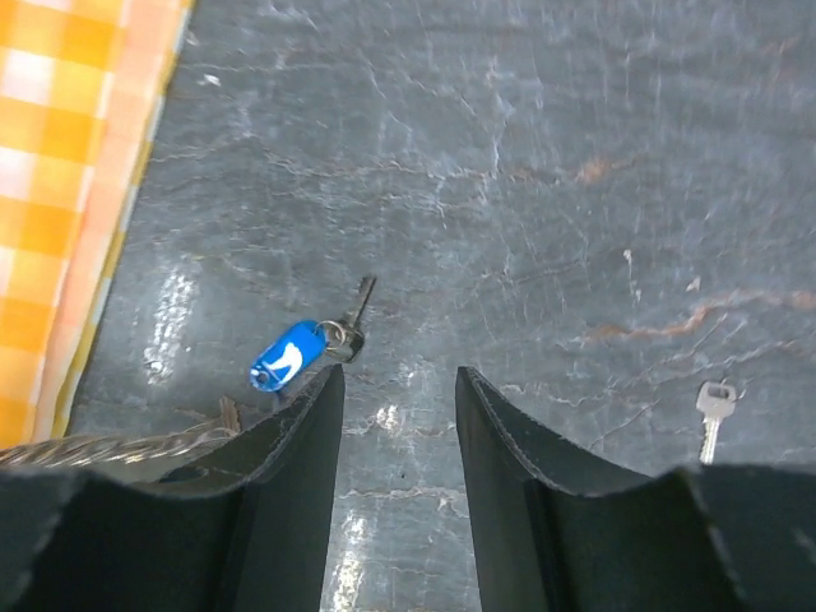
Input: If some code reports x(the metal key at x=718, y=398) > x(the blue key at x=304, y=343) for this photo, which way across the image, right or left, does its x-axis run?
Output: Right.
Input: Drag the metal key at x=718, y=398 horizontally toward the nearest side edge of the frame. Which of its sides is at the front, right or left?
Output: Right.
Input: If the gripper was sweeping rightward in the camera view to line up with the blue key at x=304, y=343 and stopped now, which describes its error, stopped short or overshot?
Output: Overshot.
